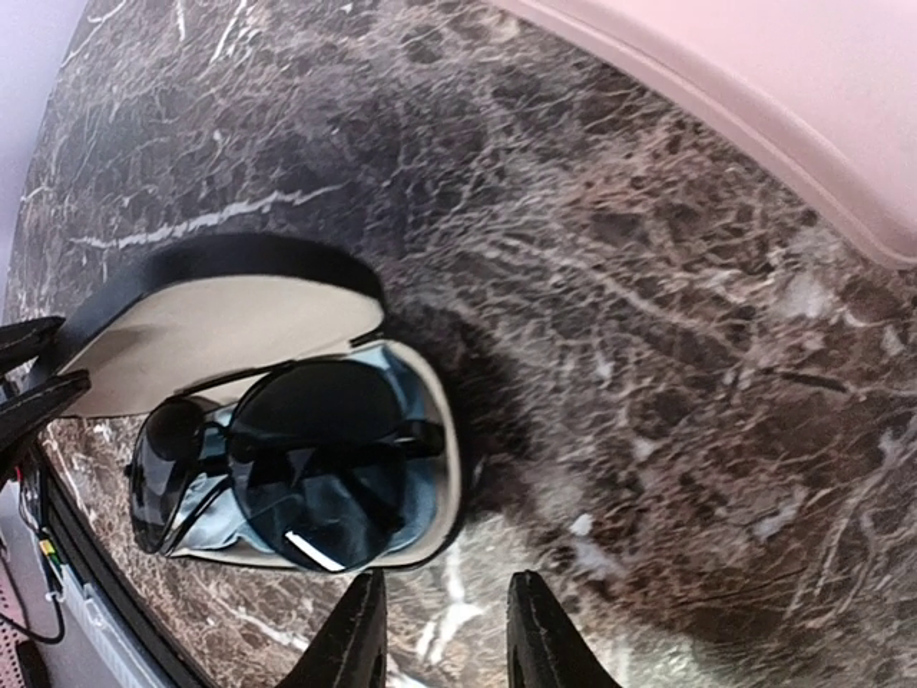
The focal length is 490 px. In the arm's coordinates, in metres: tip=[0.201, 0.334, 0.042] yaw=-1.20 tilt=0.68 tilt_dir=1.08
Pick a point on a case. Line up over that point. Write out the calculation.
Case: pixel (211, 307)
Going straight down, the gripper lands at: (505, 546)
Offset right in the picture ≈ -0.049 m
Offset up in the picture ≈ 0.061 m
Picture right, in the arm's axes = (cos(yaw), sin(yaw)) = (cos(-1.20), sin(-1.20)) = (0.362, -0.932)
Picture up, in the arm's axes = (-sin(yaw), cos(yaw)) = (0.932, 0.362)
Move = offset right · picture right + offset up · picture up = -0.049 · (0.362, -0.932) + 0.061 · (0.932, 0.362) = (0.039, 0.068) m
Target = tip + move = (0.201, 0.334) + (0.039, 0.068) = (0.240, 0.402) m
Distance to move = √(0.039² + 0.068²) = 0.078 m
Lined up already (within 0.02 m)? 0.078 ≥ 0.02, so no
